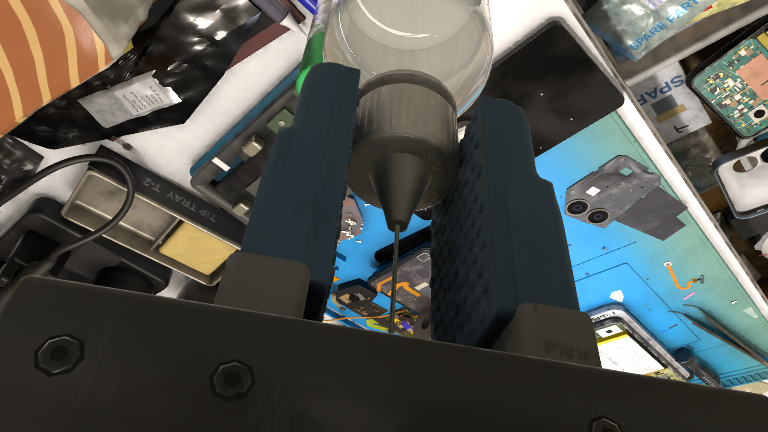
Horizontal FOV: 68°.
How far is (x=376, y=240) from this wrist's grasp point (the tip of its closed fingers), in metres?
0.33

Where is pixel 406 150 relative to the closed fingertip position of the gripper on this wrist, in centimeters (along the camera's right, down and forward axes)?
(0.1, 0.2, -1.4)

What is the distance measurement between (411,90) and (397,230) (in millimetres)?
31

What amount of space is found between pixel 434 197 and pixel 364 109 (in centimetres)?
2.5

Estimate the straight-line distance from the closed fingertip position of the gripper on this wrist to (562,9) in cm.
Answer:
22.0

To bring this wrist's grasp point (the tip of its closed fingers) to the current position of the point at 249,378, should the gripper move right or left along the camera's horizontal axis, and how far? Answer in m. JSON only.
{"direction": "left", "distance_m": 0.018}

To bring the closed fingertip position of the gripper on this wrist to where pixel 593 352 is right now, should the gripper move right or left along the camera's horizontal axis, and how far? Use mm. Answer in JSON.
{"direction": "right", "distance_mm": 26}

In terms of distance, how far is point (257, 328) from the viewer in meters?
0.07

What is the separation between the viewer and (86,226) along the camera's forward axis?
0.43 metres

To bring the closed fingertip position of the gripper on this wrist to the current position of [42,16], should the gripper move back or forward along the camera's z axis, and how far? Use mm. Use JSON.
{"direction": "forward", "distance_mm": 107}

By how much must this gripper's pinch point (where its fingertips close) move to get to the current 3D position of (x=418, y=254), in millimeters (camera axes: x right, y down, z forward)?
(22, 45, 304)

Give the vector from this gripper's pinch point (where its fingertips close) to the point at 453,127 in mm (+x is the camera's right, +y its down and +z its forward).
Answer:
(11, -4, -7)

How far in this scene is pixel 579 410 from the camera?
0.223ft

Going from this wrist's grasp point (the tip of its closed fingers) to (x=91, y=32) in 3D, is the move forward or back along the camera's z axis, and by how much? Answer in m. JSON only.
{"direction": "forward", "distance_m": 0.113}

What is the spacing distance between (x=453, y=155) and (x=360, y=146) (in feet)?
0.06

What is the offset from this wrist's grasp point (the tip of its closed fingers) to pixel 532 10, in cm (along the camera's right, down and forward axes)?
(7.6, -9.5, 17.7)

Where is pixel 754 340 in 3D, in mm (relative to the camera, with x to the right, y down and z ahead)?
(345, 116, 532)

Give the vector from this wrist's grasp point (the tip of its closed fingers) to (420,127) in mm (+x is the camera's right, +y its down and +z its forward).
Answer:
(3, -2, -16)

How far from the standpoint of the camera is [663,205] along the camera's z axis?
406mm

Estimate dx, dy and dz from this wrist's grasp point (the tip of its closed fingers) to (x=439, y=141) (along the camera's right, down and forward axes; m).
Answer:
(0.007, 0.001, -0.015)
